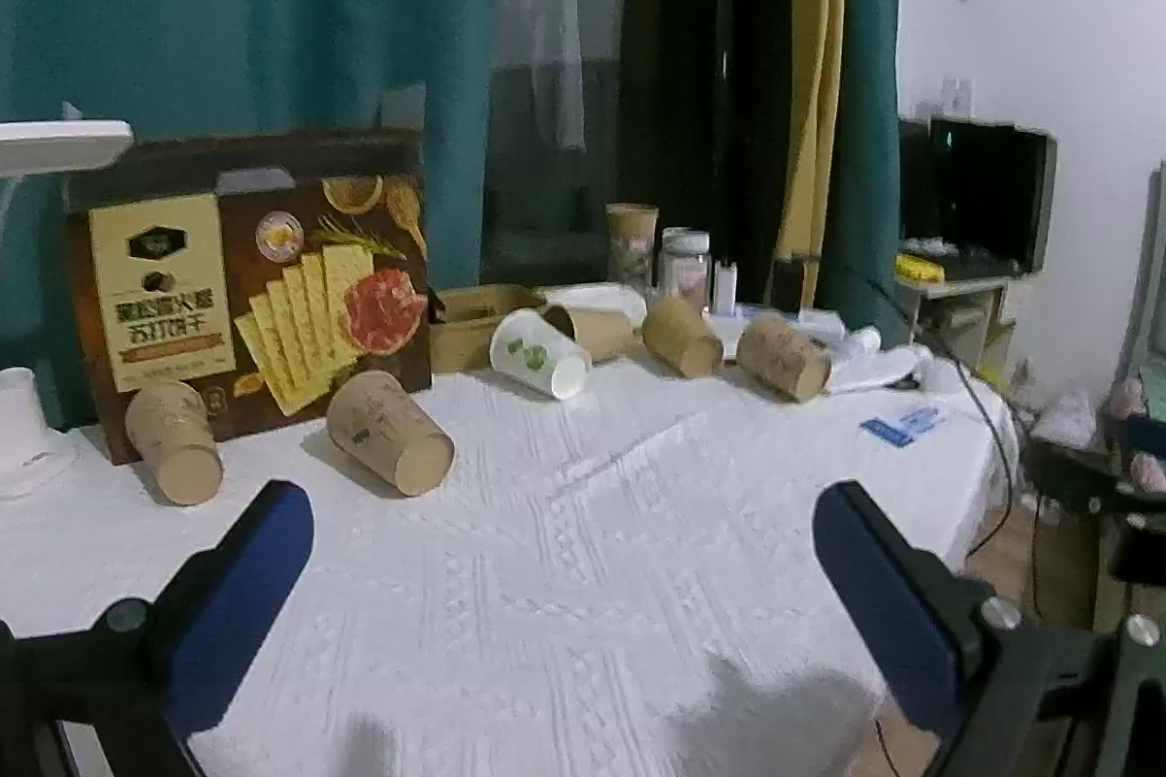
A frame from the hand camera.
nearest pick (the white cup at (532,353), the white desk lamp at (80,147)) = the white desk lamp
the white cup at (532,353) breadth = 6.2 cm
